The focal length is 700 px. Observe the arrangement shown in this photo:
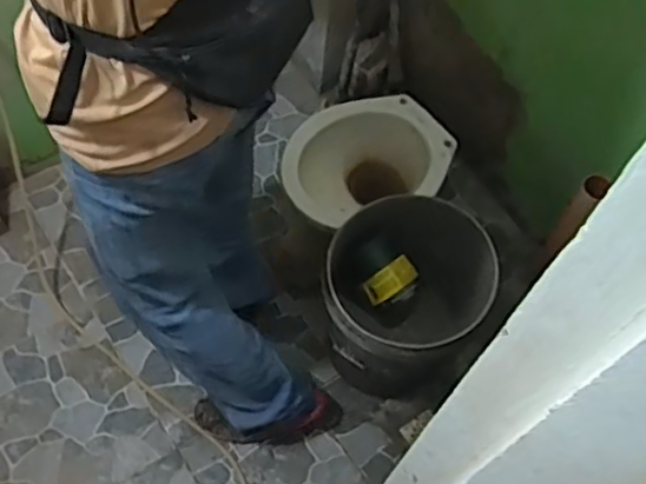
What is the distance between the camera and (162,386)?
4.858 ft

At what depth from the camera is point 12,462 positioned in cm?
136.1

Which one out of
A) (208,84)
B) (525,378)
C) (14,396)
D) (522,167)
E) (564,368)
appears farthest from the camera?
(522,167)

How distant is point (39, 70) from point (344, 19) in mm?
1004

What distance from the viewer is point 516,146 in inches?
64.85

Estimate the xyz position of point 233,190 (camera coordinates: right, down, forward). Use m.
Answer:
(-0.165, -0.088, 1.287)

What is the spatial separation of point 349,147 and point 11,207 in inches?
31.63

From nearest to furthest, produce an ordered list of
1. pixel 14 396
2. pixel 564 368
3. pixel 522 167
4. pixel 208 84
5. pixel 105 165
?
pixel 564 368 → pixel 208 84 → pixel 105 165 → pixel 14 396 → pixel 522 167

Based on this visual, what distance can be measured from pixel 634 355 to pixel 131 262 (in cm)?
79.9

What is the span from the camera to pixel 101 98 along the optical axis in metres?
0.746

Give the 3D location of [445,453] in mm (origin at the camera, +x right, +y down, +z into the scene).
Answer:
(110, 195, 630)

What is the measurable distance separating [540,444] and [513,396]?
5.1cm

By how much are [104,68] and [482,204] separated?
4.116ft

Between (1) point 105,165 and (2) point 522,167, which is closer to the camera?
(1) point 105,165

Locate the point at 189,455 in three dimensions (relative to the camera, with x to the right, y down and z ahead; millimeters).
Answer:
(-283, 450, 1415)

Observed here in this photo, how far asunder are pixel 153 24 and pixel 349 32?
979 millimetres

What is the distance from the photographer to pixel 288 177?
1.455 m

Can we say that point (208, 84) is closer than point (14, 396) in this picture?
Yes

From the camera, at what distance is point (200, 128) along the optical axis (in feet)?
2.661

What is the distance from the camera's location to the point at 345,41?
166.2 centimetres

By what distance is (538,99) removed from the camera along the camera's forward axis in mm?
1541

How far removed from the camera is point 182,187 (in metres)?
0.890

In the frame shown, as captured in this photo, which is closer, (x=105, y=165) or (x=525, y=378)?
(x=525, y=378)
